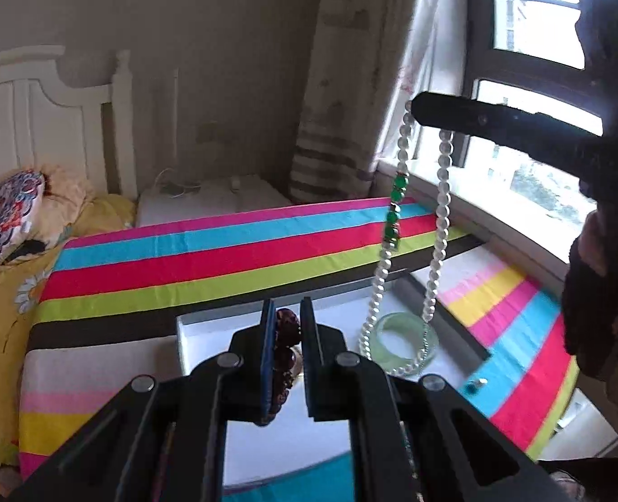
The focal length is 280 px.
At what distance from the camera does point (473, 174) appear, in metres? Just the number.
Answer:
0.89
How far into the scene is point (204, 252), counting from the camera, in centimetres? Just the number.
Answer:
40
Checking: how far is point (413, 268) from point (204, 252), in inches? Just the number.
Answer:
13
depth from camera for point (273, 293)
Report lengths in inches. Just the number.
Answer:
14
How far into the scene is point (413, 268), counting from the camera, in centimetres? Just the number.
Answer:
43
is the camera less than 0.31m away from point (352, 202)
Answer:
no
